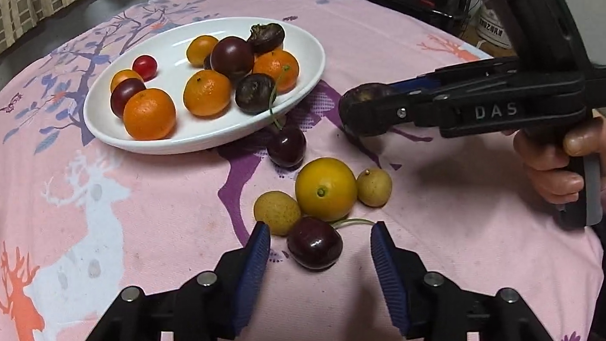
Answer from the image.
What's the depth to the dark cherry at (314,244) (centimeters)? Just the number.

12.7

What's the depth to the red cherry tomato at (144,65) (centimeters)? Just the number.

23.8

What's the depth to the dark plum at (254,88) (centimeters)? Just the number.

20.4

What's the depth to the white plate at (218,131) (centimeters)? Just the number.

16.0

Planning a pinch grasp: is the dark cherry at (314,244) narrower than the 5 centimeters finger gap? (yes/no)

Yes

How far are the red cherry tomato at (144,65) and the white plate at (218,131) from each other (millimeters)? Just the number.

179

